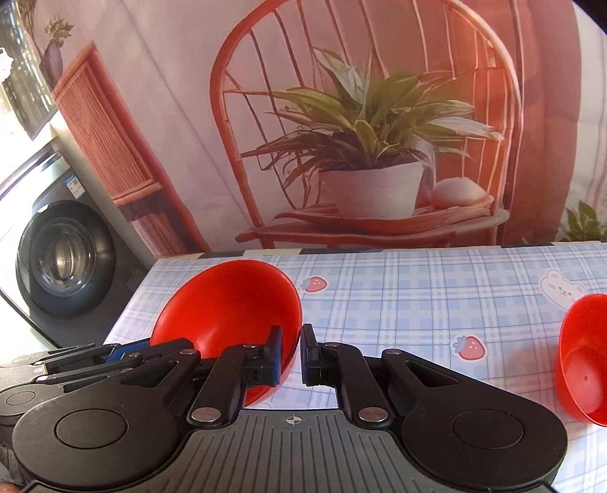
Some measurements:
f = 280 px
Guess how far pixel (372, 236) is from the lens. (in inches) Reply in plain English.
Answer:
The depth of pixel (372, 236) is 16.9 in.
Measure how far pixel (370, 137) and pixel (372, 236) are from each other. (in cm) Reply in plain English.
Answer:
The vector from pixel (370, 137) to pixel (372, 236) has a length of 16.0 cm.
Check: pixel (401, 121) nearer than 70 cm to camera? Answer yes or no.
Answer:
Yes
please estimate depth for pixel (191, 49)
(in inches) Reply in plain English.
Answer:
Pixel (191, 49) is at a depth of 10.7 in.
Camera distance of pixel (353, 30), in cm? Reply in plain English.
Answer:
Pixel (353, 30) sits 22.6 cm from the camera.
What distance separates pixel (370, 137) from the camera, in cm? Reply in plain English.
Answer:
Pixel (370, 137) has a depth from the camera of 32.2 cm.
